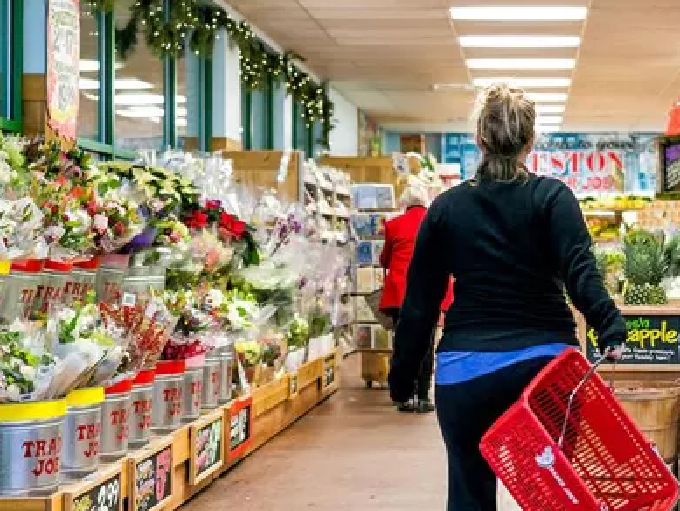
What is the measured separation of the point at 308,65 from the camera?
15.6m

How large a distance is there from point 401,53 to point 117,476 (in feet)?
32.6

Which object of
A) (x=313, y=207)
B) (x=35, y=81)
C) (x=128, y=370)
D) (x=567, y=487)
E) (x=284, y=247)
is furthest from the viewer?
(x=313, y=207)

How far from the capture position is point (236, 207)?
8.17 metres

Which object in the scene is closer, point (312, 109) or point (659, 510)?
point (659, 510)

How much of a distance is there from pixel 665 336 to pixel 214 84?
662 centimetres

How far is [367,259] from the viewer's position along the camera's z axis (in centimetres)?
1302

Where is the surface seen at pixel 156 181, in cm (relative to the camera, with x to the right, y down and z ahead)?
(-90, -36, 685)

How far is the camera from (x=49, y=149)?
599 cm

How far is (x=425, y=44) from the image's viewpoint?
551 inches

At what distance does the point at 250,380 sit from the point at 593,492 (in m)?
4.22

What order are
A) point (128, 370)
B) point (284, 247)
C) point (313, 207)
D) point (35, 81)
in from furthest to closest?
point (313, 207)
point (284, 247)
point (35, 81)
point (128, 370)

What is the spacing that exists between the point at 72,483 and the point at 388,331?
20.8 ft

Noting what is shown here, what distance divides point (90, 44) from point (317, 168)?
297 centimetres

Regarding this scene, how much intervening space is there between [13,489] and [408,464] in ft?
10.2

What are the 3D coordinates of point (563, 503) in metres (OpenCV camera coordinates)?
(0.56, 0.62, 3.43)

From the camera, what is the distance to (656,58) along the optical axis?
584 inches

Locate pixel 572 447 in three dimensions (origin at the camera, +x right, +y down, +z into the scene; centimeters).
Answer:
(64, 53, 377)

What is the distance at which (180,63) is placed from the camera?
1108 centimetres

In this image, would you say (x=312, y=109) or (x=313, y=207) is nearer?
(x=313, y=207)

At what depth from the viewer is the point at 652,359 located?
5962 mm

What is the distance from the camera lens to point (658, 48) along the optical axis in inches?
554

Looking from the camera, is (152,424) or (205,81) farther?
(205,81)
